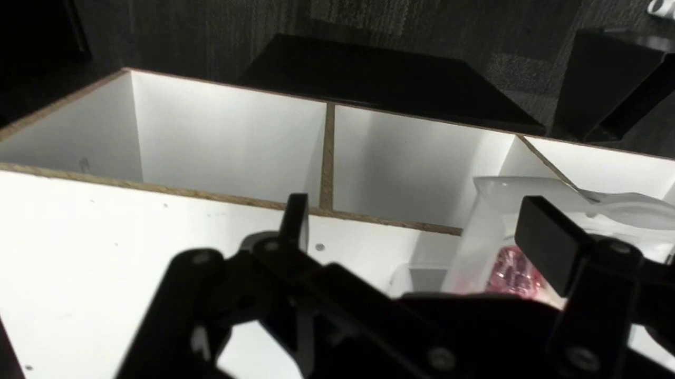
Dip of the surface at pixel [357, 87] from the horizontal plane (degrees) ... 90
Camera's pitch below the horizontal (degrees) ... 60
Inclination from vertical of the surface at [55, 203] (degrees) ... 90
